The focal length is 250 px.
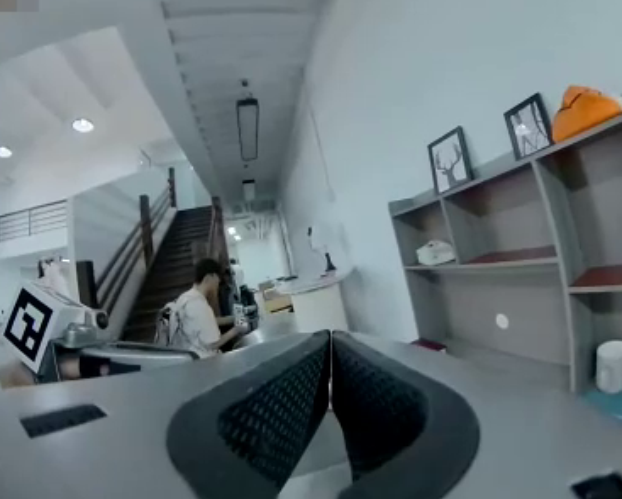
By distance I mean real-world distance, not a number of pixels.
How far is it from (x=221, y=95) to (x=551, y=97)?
2.608m

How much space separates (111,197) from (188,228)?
5.084 feet

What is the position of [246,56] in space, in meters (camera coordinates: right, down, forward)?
(-0.578, -1.584, 1.766)

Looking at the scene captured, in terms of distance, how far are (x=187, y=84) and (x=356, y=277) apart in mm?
2237

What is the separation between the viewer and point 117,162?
3699 millimetres

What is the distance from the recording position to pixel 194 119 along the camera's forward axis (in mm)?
2306

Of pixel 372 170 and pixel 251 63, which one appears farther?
pixel 251 63

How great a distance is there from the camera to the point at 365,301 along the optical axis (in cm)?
181.5

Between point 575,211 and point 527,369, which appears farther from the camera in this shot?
point 527,369

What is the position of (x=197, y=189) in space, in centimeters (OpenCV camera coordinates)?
(-260.3, -131.0, 551.4)

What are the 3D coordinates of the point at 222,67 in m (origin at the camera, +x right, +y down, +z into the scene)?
(-0.799, -1.536, 1.829)

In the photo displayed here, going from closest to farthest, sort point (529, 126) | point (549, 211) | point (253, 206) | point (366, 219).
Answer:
1. point (549, 211)
2. point (529, 126)
3. point (366, 219)
4. point (253, 206)

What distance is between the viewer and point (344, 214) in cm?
183.1

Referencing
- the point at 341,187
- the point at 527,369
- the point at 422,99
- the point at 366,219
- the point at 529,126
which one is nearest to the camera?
the point at 529,126

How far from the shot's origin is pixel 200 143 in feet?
9.172

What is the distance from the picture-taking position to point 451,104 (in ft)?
2.218

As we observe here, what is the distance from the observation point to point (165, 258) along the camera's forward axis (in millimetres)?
4255

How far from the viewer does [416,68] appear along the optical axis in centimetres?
77.0

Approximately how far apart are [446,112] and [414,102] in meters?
0.184

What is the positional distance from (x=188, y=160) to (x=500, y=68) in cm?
338.6

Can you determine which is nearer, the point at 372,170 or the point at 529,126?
the point at 529,126

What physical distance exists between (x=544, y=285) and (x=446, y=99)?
65.3cm

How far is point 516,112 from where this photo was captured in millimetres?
469
